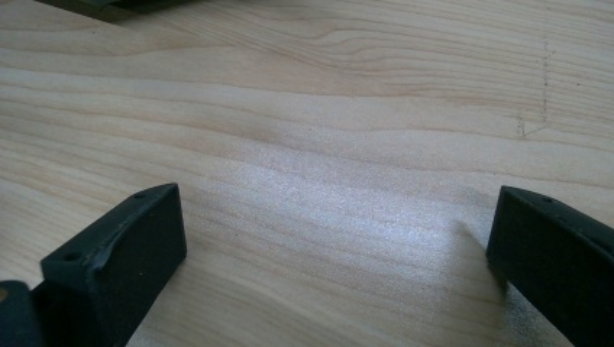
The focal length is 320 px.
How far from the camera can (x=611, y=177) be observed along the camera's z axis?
0.414 ft
